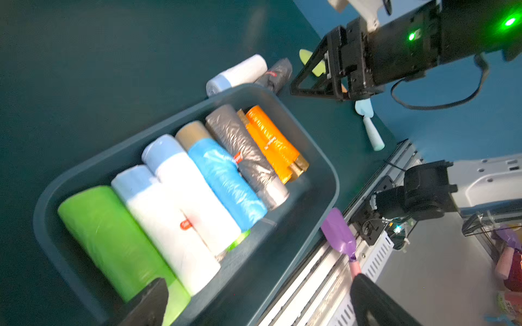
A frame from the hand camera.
Q1. Seen in this image, does the grey roll at <278, 74> lie right or left of the gripper?
A1. right

Q2. Which lateral direction increases the gripper's distance from the green roll at <113, 242>?
A2. right

Q3. which way does the grey roll at <278, 74> move in the image to get to the green roll at <113, 242>, up or down?
A3. down

Q4. Would getting the grey roll at <278, 74> to the green roll at <113, 242> involve moving it closer to the camera or farther from the camera?
A4. closer

